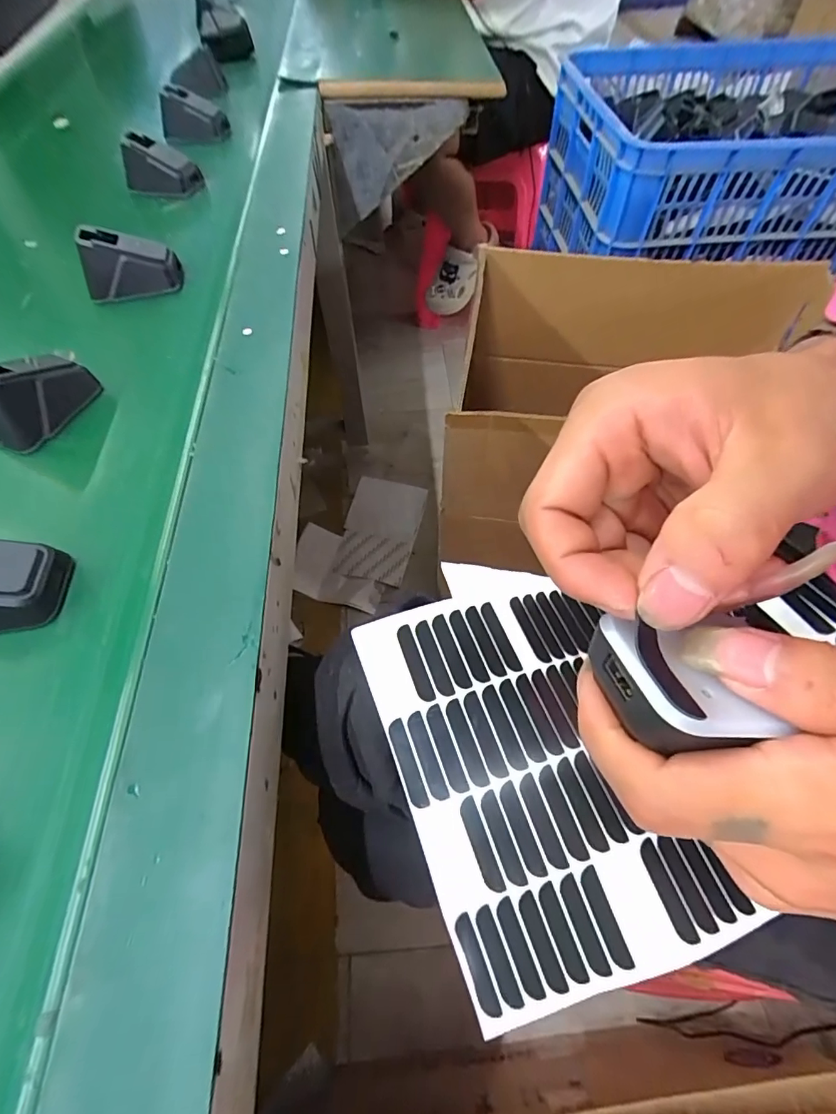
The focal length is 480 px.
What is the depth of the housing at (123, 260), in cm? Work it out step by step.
Edges: (80, 264), (181, 264)
True size ≈ 7.9 cm
Size in pixels = 181 - 80 = 101 px
Distance = focal length * true size / size in pixels = 480 * 7.9 / 101 = 37.5 cm
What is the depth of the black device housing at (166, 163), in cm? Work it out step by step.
Edges: (121, 157), (204, 184)
True size ≈ 8.7 cm
Size in pixels = sqrt((204 - 121)^2 + (184 - 157)^2) = 87 px
Distance = focal length * true size / size in pixels = 480 * 8.7 / 87 = 48.0 cm
